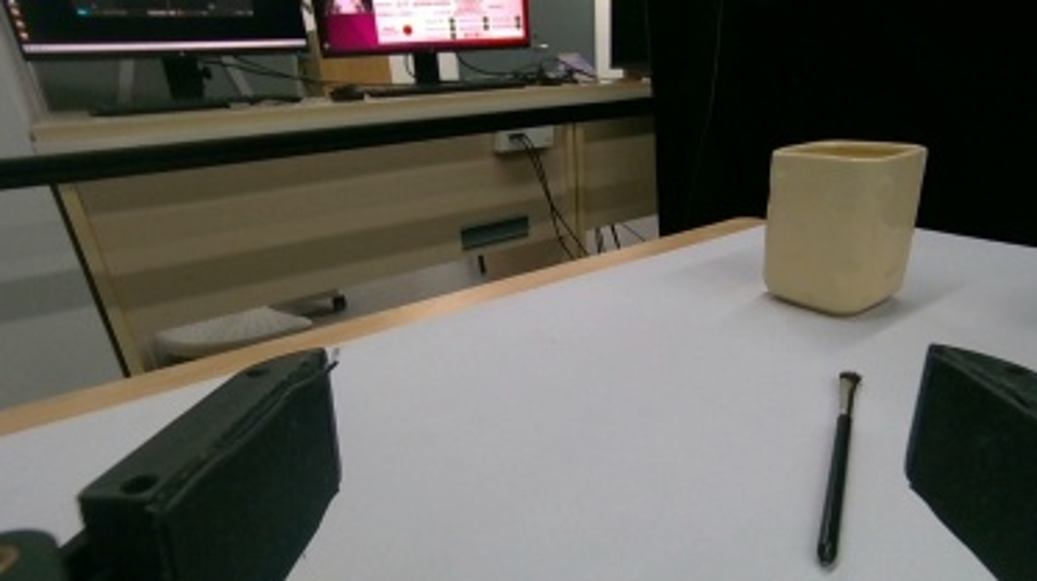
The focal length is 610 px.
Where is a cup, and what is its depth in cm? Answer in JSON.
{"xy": [843, 184], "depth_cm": 38.8}
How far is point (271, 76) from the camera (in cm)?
173.4
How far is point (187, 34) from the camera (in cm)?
145.8
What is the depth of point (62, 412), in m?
0.396
